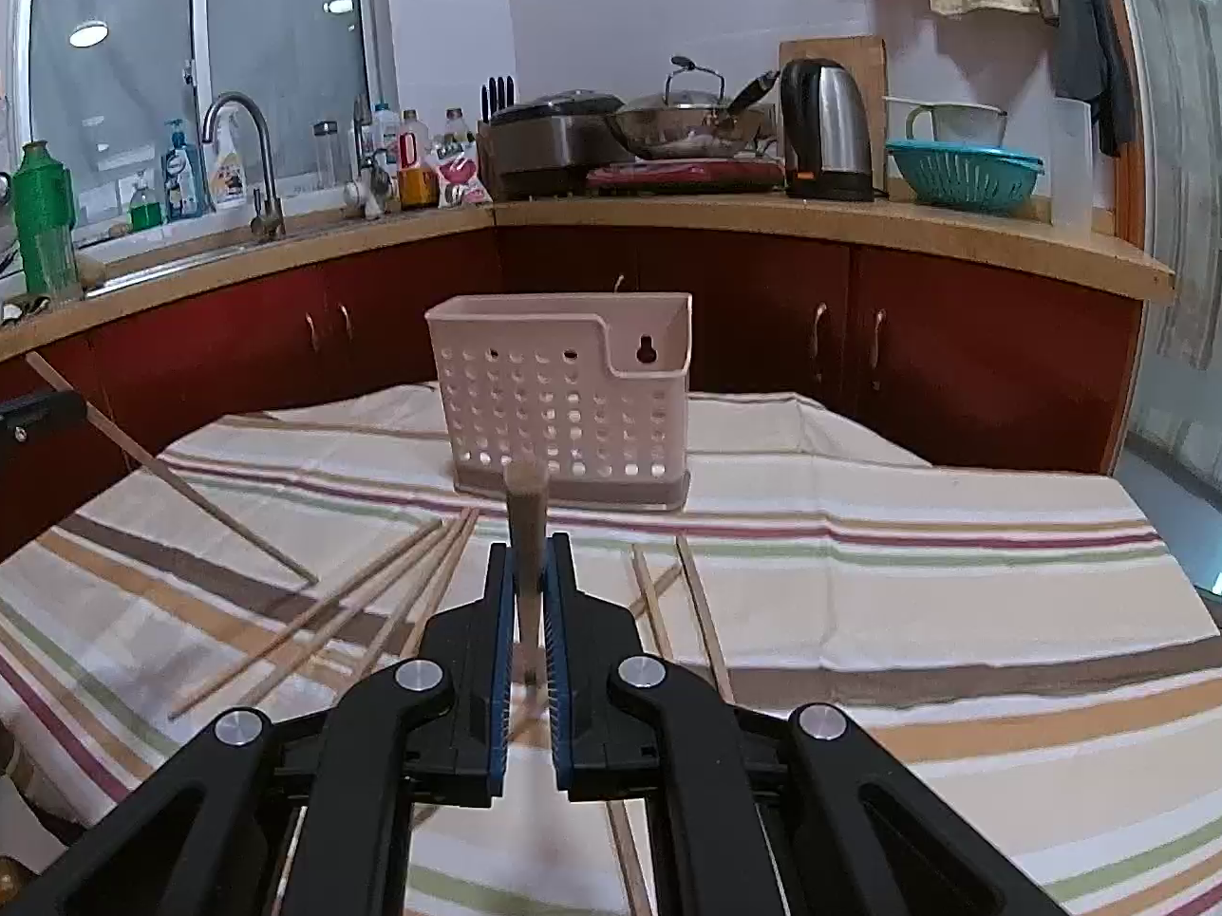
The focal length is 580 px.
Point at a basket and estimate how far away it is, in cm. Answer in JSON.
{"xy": [571, 383], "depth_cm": 38.6}
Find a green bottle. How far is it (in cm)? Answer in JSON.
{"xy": [48, 203], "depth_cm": 78.0}
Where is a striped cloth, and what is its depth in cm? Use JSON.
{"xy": [977, 571], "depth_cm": 28.2}
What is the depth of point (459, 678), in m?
0.078
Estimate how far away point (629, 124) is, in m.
1.001
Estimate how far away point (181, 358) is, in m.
0.795
